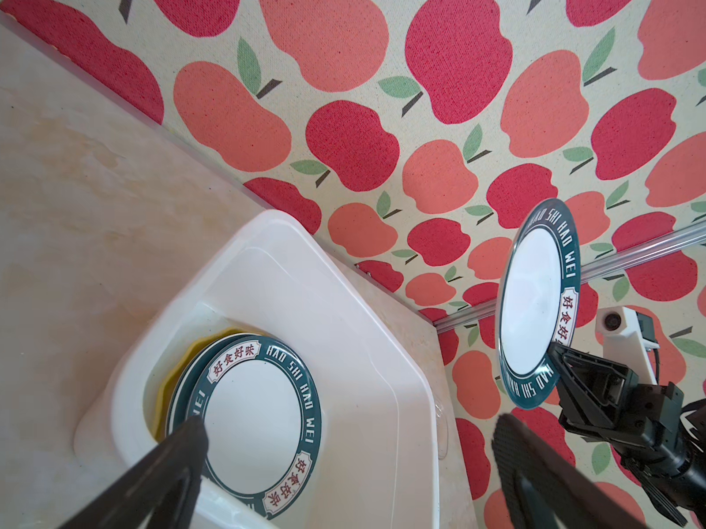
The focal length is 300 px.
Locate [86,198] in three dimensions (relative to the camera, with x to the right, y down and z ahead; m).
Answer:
(-0.299, -0.069, 0.331)

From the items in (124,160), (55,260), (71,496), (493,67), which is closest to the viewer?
(71,496)

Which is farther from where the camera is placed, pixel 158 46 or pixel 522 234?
pixel 158 46

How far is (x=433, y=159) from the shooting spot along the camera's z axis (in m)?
0.563

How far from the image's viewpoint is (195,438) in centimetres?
8.9

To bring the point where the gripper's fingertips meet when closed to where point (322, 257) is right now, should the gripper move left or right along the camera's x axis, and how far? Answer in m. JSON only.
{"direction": "left", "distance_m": 0.034}

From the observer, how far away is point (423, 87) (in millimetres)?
460

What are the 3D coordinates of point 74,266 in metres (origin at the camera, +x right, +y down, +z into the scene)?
(-0.281, 0.002, 0.298)

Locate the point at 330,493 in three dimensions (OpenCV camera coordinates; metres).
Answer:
(-0.029, 0.285, 0.397)

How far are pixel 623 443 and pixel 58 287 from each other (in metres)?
0.535

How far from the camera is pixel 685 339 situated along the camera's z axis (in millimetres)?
672

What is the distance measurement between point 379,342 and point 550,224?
0.235 metres

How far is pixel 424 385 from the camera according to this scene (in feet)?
1.334

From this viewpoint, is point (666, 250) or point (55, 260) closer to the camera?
point (55, 260)

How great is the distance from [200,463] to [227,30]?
1.534ft

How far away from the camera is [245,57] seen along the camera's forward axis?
0.410 metres

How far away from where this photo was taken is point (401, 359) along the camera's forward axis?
39.8cm

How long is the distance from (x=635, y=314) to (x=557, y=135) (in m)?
0.366

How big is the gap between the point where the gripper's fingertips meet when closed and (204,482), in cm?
12.0

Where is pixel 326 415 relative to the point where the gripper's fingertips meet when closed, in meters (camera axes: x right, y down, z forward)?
(-0.043, 0.179, 0.383)

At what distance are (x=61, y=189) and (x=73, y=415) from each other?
0.711 feet

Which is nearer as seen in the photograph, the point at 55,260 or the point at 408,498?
the point at 55,260

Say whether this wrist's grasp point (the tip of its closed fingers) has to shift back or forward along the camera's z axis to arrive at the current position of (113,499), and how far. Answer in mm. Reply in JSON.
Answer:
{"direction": "back", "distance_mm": 32}

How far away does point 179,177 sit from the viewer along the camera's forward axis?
0.437 meters

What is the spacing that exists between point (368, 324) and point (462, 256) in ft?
1.688

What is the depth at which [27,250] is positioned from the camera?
276 mm

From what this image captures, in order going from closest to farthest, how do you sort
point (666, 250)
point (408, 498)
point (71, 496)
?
point (71, 496), point (408, 498), point (666, 250)
